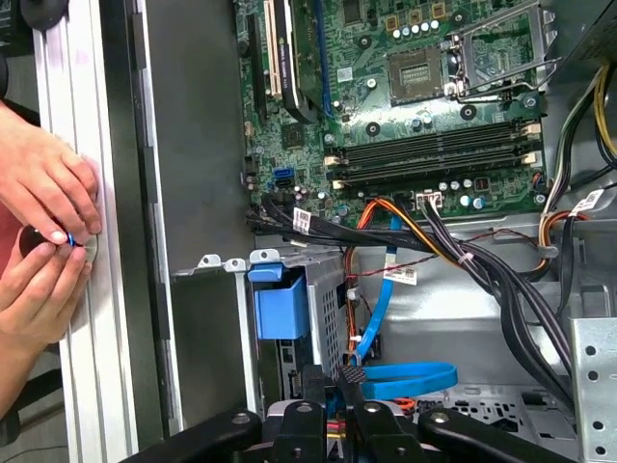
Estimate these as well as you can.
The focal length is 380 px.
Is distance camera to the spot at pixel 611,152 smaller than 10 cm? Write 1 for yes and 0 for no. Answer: 0
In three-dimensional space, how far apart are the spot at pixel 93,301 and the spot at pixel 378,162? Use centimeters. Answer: 37.2 cm
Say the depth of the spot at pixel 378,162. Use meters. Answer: 0.316 m
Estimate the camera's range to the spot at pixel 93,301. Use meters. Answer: 0.455 m
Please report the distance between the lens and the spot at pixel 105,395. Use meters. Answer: 0.450 m
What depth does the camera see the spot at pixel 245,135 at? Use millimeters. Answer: 360 mm
